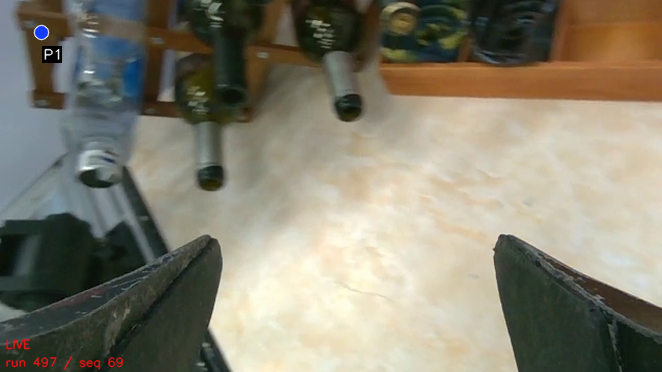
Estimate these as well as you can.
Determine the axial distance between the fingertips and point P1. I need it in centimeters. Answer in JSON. {"result_cm": 29.3}
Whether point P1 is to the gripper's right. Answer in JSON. {"result": false}
